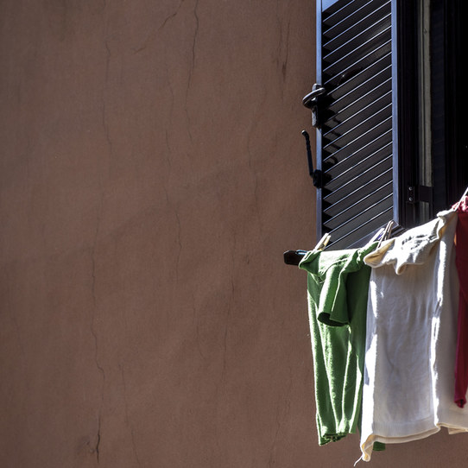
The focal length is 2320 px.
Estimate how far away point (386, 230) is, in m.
6.84
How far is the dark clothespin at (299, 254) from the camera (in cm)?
726.6
